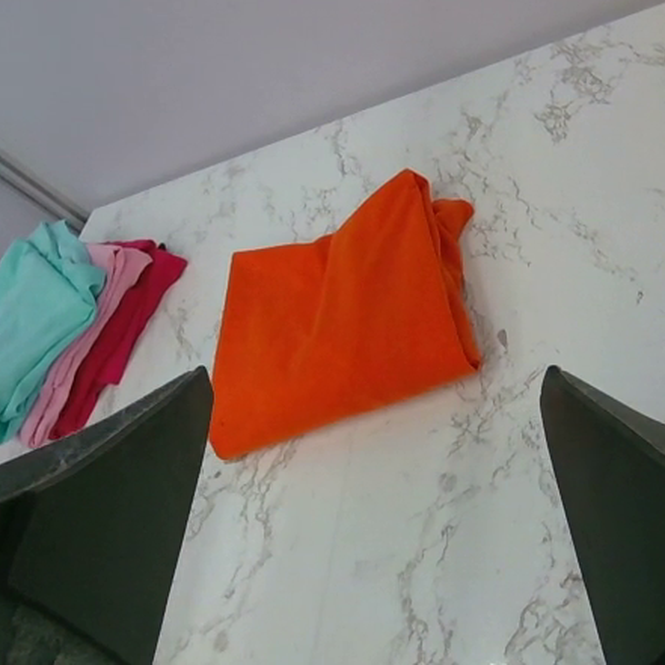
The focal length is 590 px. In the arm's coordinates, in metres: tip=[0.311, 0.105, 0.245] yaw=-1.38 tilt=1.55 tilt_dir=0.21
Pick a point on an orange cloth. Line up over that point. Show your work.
Orange cloth: at (343, 324)
Spot straight below the gripper: (600, 585)
Error right in the image ≈ -0.128 m
Error up in the image ≈ 0.180 m
Image right, in the arm's axes = (cos(yaw), sin(yaw)) = (cos(-1.38), sin(-1.38)) = (0.190, -0.982)
Image up, in the arm's axes = (-sin(yaw), cos(yaw)) = (0.982, 0.190)
Move = error right × image right + error up × image up = -0.128 × (0.190, -0.982) + 0.180 × (0.982, 0.190) = (0.152, 0.160) m
Goal = tip + move = (0.311, 0.105) + (0.152, 0.160) = (0.463, 0.265) m
Distance to move = √(0.152² + 0.160²) = 0.221 m
Lined up before the move (within 0.02 m)? 0.221 ≥ 0.02, so no
